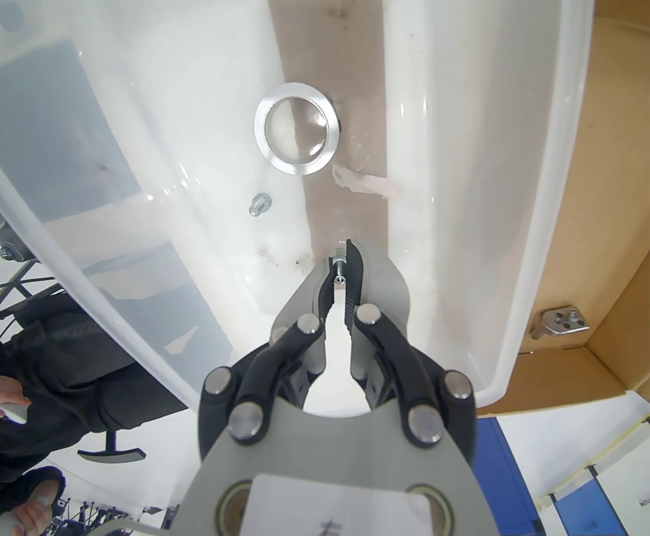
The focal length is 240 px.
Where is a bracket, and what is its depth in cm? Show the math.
Location: (561, 321)
Endpoints: (554, 308), (560, 336)
Apparent span = √((560 − 554)² + (336 − 308)²) = 29 px
Real span ≈ 2.8 cm
Depth = focal length × real span ÷ apparent span = 240 × 2.8 ÷ 29 = 23.2 cm
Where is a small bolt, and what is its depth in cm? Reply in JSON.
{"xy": [339, 268], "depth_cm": 12.4}
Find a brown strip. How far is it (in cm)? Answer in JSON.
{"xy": [330, 66], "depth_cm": 13.5}
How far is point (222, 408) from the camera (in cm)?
6.5
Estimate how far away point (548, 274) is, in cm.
21.8
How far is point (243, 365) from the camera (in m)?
0.078
